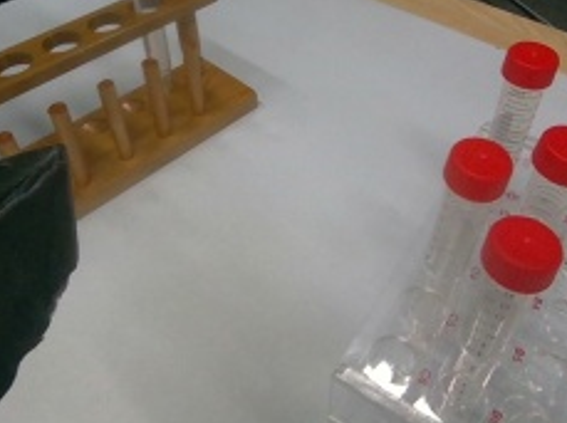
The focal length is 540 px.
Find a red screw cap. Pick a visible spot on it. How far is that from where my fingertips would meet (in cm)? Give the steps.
Where the fingertips would meet: pixel (323, 167), depth ≈ 11.2 cm
Red screw cap: pixel (521, 253), depth ≈ 15.0 cm
Ahead = object depth − fingertip depth = 15.0 − 11.2 = 3.8 cm
Right of the fingertips ≈ 5.8 cm
Down from the fingertips ≈ 2.6 cm
Total distance = √(ahead² + right² + down²) = √(3.8² + 5.8² + 2.6²) = 7.4 cm
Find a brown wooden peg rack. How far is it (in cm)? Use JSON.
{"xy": [149, 122], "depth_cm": 36.5}
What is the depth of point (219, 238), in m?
0.313
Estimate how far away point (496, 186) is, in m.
0.173
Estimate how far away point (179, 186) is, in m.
0.343
